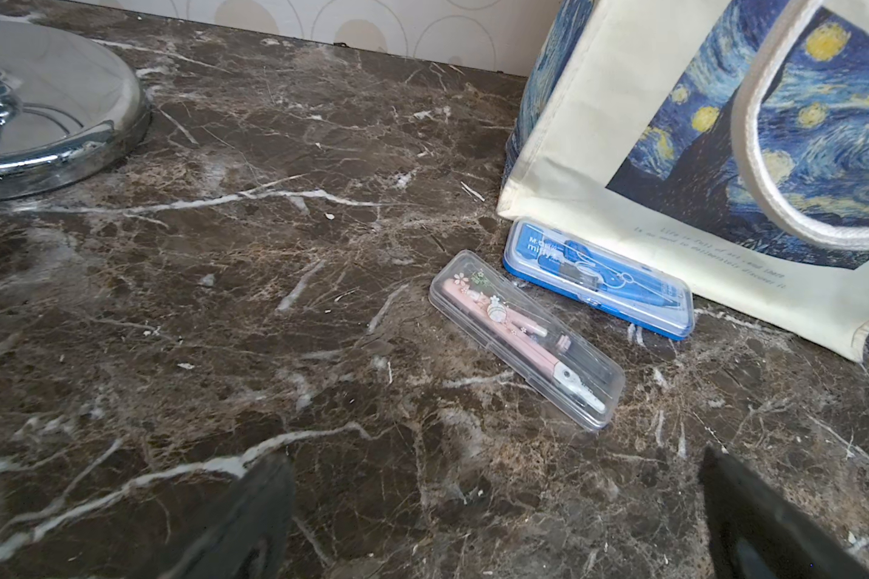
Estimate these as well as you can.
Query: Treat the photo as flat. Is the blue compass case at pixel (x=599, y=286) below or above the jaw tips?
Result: above
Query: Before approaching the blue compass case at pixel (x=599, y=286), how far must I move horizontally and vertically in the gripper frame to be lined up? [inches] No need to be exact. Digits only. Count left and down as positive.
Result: (-3, 3)
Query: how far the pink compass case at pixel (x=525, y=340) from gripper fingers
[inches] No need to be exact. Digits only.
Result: 7
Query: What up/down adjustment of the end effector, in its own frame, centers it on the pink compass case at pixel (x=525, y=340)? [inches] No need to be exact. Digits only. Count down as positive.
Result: 3
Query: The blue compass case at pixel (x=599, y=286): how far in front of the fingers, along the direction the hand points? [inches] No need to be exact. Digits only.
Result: 8
